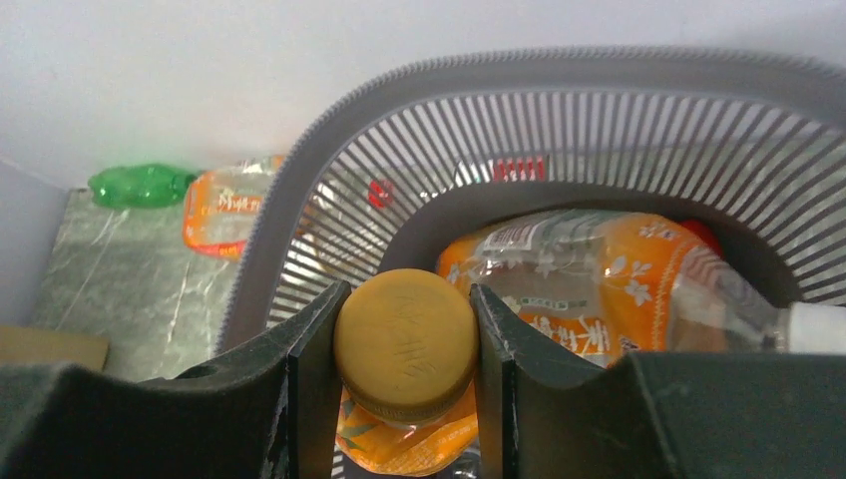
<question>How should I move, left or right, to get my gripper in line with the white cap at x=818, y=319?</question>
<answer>right</answer>
